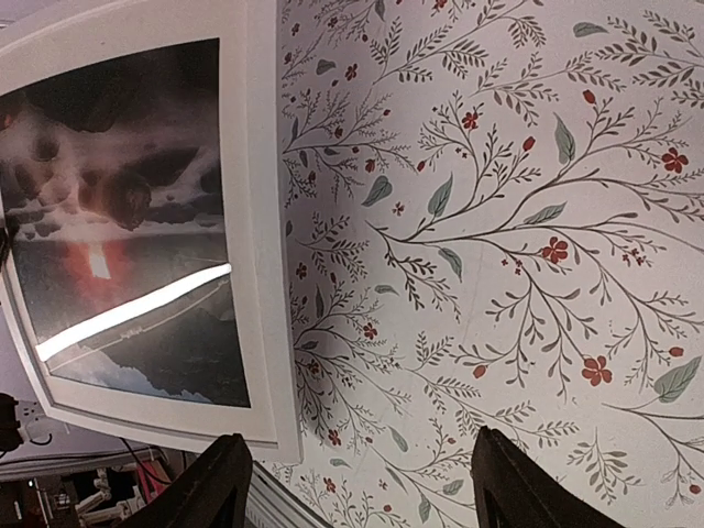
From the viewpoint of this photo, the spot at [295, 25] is 39 cm away.
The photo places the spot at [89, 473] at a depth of 103 cm.
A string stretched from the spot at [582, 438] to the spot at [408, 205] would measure 20 cm.
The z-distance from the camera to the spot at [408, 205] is 28 cm.
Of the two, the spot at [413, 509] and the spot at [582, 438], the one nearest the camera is the spot at [582, 438].
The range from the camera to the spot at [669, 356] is 15 cm.
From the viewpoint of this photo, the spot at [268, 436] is 30 cm away.
